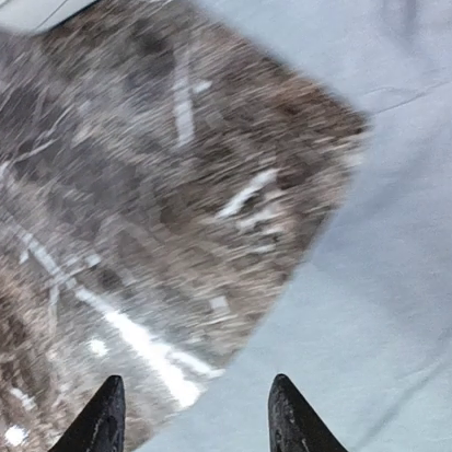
<question>Would the fingertips stop short of being level with the cloth at (x=410, y=327) if the gripper moved 30 mm the way it points?
(1) No
(2) Yes</question>
<answer>2</answer>
<question>Along the image's horizontal axis, which side of the cloth at (x=410, y=327) do the jaws fall on?
(1) left
(2) right</question>
<answer>1</answer>
